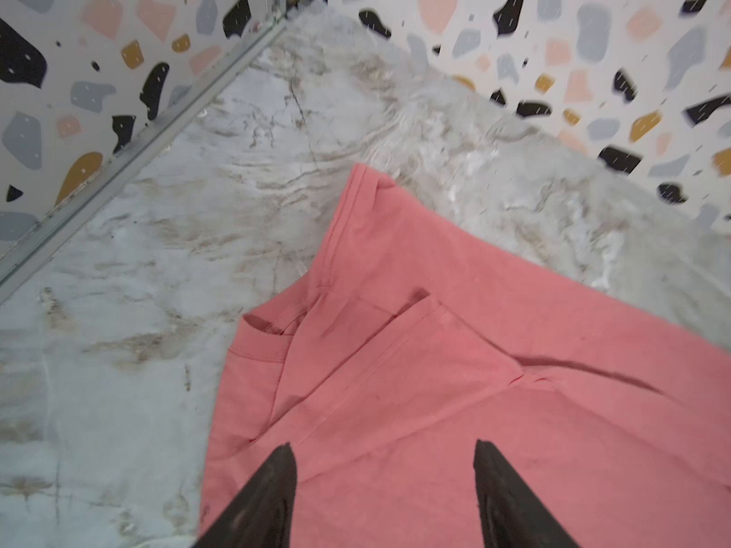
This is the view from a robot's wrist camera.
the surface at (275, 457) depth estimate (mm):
87
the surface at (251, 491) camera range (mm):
74
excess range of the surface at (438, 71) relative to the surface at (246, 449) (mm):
219
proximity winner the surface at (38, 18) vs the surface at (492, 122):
surface at (38, 18)
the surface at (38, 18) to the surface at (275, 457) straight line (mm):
338
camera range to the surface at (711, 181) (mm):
412
